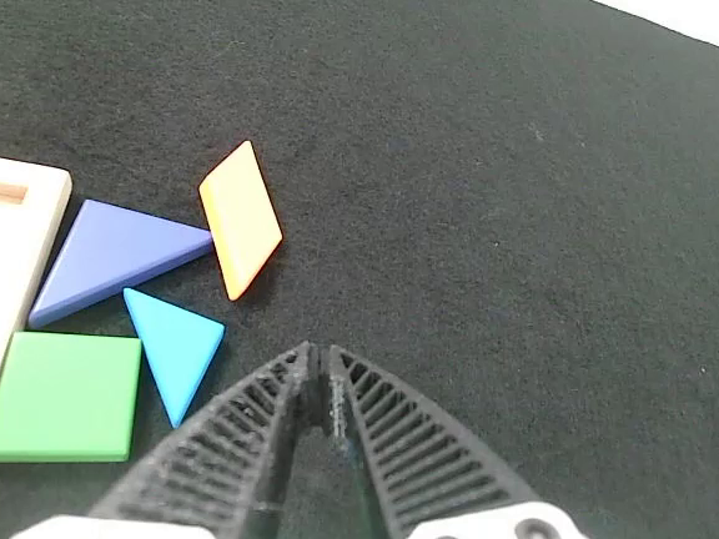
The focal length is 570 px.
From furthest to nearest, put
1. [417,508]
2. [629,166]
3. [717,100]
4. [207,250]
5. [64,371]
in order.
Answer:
[717,100], [629,166], [207,250], [64,371], [417,508]

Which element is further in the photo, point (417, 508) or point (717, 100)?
point (717, 100)

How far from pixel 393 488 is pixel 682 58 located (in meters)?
0.384

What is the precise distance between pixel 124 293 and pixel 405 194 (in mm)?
119

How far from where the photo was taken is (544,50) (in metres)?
0.324

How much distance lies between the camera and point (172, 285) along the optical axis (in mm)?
195

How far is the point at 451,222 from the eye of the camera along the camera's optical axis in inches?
9.51

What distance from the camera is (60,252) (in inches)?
7.51

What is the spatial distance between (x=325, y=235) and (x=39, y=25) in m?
0.144

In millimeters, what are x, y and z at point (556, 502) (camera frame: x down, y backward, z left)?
(80, -198, -68)

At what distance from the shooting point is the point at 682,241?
280mm

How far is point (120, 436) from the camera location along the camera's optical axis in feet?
0.533

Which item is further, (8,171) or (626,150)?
(626,150)

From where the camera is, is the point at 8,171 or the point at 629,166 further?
the point at 629,166

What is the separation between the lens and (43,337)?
0.168 metres

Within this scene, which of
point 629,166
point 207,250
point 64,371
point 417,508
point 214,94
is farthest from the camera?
point 629,166

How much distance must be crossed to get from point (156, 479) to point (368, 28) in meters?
0.256

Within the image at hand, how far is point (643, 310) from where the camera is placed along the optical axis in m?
0.250

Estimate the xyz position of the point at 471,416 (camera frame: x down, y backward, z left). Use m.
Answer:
(0.052, -0.203, -0.040)

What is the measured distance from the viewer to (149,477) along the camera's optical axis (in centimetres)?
8.7

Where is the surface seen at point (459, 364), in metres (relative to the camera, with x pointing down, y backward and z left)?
(0.035, -0.211, -0.037)

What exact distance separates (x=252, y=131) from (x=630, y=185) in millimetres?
191

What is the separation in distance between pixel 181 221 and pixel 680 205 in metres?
0.247
